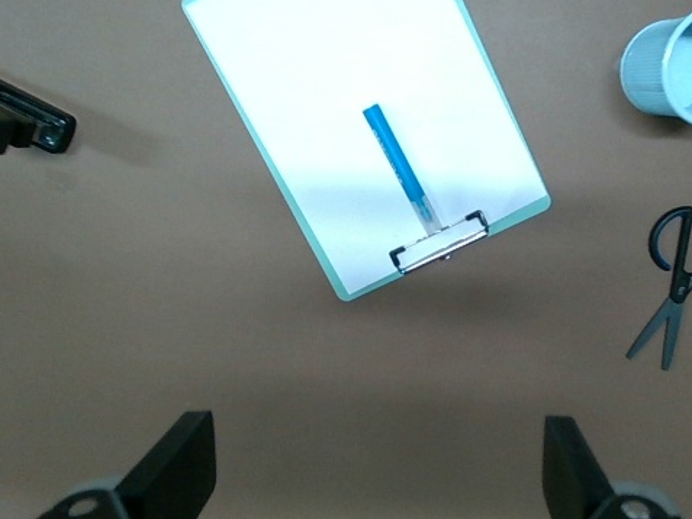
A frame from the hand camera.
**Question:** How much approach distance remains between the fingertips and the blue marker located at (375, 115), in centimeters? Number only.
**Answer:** 35

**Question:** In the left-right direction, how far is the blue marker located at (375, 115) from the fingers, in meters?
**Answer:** left: 0.03

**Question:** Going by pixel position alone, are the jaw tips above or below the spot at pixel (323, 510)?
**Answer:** above

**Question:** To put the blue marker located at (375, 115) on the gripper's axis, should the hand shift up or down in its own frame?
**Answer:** up

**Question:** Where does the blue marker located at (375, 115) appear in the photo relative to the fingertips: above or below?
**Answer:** above

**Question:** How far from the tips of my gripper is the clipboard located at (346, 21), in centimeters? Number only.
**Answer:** 41

